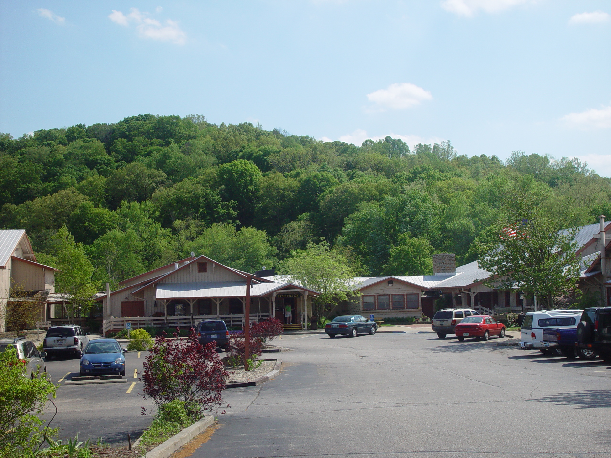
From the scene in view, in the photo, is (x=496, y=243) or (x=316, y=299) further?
(x=316, y=299)

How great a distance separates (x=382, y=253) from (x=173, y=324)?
1427 inches

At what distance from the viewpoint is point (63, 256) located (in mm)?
42844

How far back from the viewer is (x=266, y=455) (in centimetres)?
732

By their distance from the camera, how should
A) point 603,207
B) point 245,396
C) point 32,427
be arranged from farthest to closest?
point 603,207
point 245,396
point 32,427

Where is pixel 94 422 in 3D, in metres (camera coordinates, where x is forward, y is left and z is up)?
(10.57, 4.20, -3.85)

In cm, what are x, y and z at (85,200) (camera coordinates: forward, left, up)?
(7600, 3149, 407)

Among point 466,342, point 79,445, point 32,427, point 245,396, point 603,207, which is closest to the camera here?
point 32,427

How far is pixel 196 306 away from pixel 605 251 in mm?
30159

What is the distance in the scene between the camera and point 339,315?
4944 centimetres

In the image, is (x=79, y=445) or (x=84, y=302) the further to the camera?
(x=84, y=302)

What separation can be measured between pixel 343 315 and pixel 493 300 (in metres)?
15.0

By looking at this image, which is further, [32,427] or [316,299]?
[316,299]

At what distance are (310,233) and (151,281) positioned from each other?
39062 mm

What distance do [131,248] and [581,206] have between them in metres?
59.3

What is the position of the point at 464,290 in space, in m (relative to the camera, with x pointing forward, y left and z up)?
(44.28, -13.20, -5.10)

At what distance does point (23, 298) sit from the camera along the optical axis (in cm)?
3894

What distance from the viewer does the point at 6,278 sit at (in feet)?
135

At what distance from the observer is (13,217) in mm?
73250

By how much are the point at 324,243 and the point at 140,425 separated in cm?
6237

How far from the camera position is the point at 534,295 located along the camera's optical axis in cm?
2938

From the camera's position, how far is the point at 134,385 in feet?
54.6

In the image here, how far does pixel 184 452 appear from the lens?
766cm
